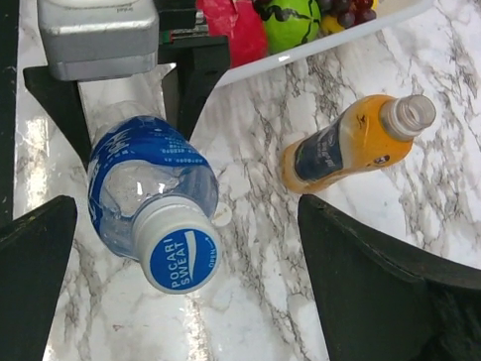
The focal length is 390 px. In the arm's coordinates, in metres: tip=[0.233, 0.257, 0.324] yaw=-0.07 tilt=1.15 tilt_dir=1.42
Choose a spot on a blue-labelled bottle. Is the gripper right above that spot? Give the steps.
Blue-labelled bottle: pixel (153, 191)
Where the gripper would land: (185, 205)
Offset right in the picture ≈ -0.011 m
Offset up in the picture ≈ 0.008 m
Picture right, in the arm's axes = (cos(yaw), sin(yaw)) = (cos(-0.07), sin(-0.07)) = (0.998, -0.070)
Picture up, in the arm's axes = (-sin(yaw), cos(yaw)) = (0.070, 0.998)
Move = offset right * picture right + offset up * picture up = -0.011 * (0.998, -0.070) + 0.008 * (0.070, 0.998) = (-0.010, 0.009) m
Target = tip + move = (0.233, 0.257) + (-0.010, 0.009) = (0.223, 0.266) m
Distance to move = sqrt((-0.010)^2 + 0.009^2) = 0.013 m
Lined up (within 0.02 m)? 0.013 < 0.02, so yes
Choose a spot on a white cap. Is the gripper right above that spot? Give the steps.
White cap: pixel (177, 246)
Where the gripper would land: (185, 205)
Offset right in the picture ≈ -0.004 m
Offset up in the picture ≈ -0.015 m
Picture right, in the arm's axes = (cos(yaw), sin(yaw)) = (cos(-0.07), sin(-0.07)) = (0.998, -0.070)
Picture up, in the arm's axes = (-sin(yaw), cos(yaw)) = (0.070, 0.998)
Move = offset right * picture right + offset up * picture up = -0.004 * (0.998, -0.070) + (-0.015) * (0.070, 0.998) = (-0.005, -0.015) m
Target = tip + move = (0.233, 0.257) + (-0.005, -0.015) = (0.228, 0.242) m
Distance to move = sqrt((-0.005)^2 + (-0.015)^2) = 0.016 m
Lined up (within 0.02 m)? 0.016 < 0.02, so yes
